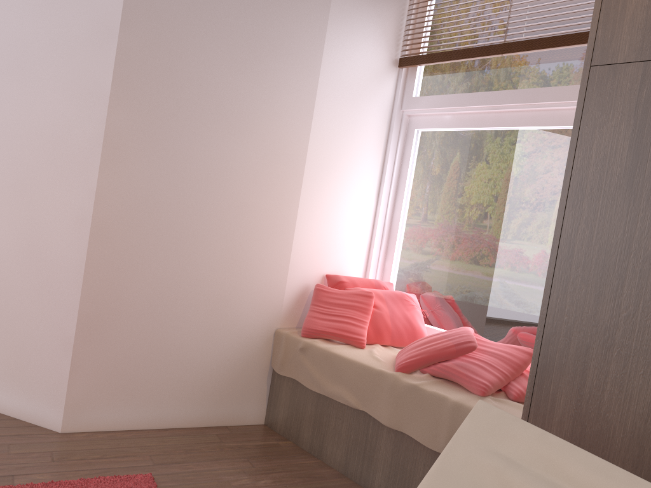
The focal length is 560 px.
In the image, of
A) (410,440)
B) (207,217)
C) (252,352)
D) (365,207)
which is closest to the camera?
(410,440)

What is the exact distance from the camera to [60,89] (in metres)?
2.57

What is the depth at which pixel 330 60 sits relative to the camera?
3.01 metres

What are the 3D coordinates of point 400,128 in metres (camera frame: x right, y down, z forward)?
(0.45, -0.70, 3.40)

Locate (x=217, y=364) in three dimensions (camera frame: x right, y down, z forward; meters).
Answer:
(-0.55, 0.61, 2.87)

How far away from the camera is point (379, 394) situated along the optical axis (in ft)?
8.02

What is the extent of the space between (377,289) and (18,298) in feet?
5.92

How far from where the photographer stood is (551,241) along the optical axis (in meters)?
2.71

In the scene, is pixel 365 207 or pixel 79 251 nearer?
pixel 79 251

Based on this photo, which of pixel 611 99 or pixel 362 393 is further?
pixel 362 393

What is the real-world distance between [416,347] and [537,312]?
0.67 metres

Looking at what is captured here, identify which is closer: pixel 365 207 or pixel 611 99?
pixel 611 99

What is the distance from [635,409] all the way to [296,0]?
2.35 m

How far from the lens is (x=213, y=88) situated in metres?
2.71

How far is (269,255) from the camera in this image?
2.95 metres

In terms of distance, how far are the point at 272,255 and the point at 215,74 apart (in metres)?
0.94

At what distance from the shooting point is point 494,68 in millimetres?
2963

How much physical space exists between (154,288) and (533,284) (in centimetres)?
183

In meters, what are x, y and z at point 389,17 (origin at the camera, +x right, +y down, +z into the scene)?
(0.37, -1.31, 3.26)

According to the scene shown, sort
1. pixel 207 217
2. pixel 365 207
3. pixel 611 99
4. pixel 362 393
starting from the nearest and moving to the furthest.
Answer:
pixel 611 99
pixel 362 393
pixel 207 217
pixel 365 207

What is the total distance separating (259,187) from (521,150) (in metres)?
1.35

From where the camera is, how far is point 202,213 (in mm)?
2749

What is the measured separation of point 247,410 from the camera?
2988 mm
